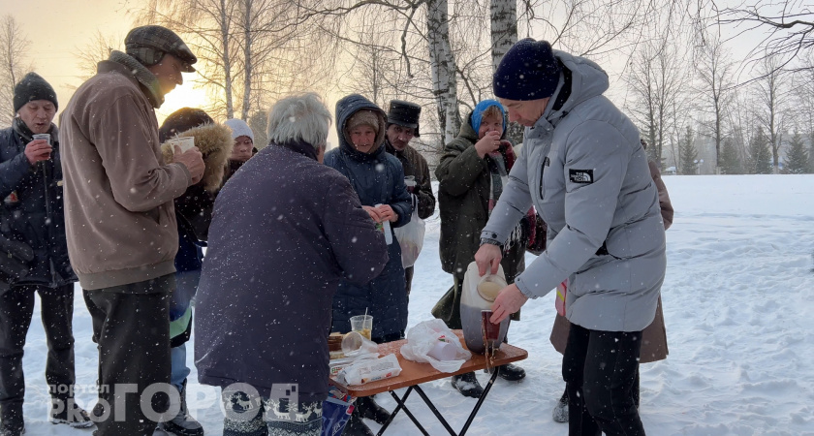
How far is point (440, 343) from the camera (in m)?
2.375
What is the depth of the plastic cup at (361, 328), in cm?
256.8
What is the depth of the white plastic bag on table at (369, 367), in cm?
217.4
